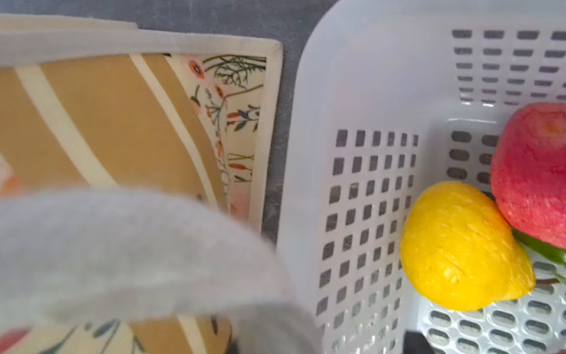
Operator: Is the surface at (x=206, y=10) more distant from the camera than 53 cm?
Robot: no
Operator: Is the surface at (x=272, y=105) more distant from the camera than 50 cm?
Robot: no
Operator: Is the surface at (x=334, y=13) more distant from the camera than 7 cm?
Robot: yes
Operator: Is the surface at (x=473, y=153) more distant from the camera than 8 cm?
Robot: yes
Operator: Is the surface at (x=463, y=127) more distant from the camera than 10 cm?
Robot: yes
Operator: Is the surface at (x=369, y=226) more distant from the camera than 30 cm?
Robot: no
